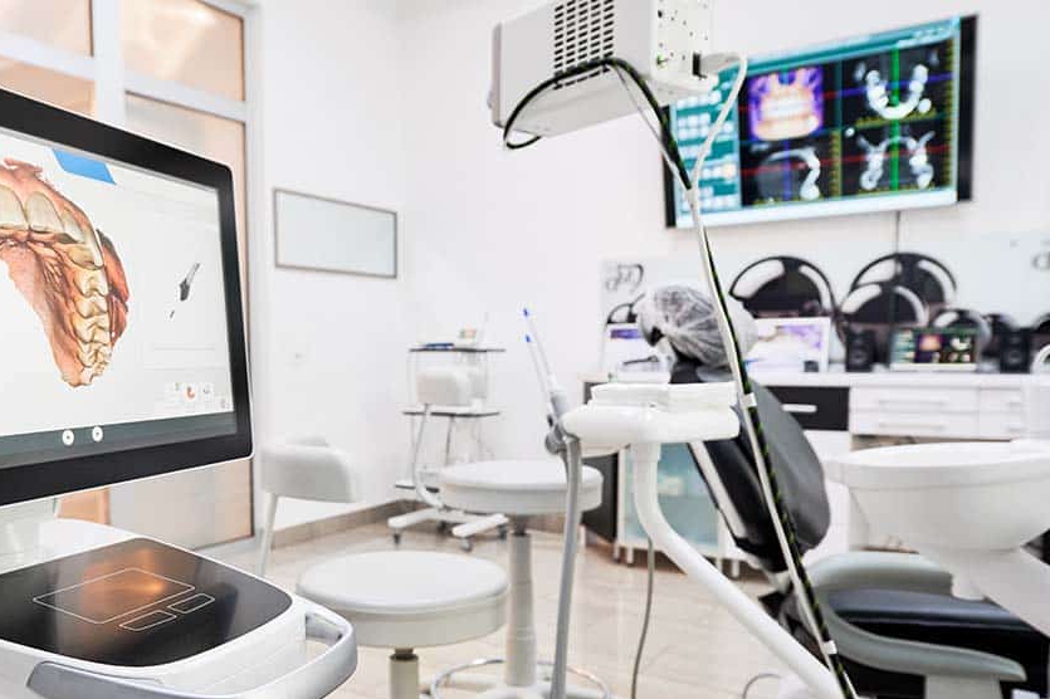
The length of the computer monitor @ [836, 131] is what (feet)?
3.4 feet
